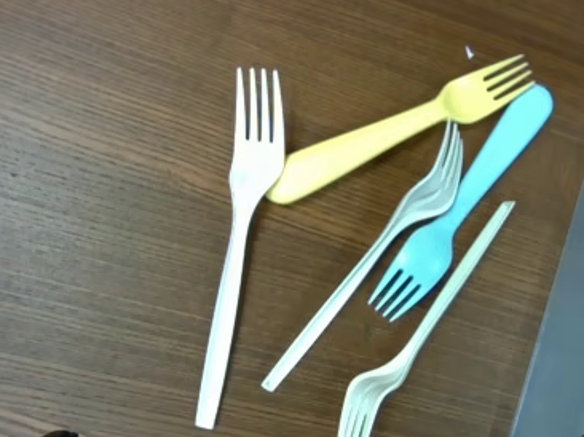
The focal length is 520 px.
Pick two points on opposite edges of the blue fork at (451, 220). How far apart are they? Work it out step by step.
Physical size ≈ 15.7 cm
Edges: (384, 316), (545, 87)
Size in pixels = √((545 - 384)² + (316 - 87)²) = 280 px
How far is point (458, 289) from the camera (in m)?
0.272
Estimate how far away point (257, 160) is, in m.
0.251
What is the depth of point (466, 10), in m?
0.291
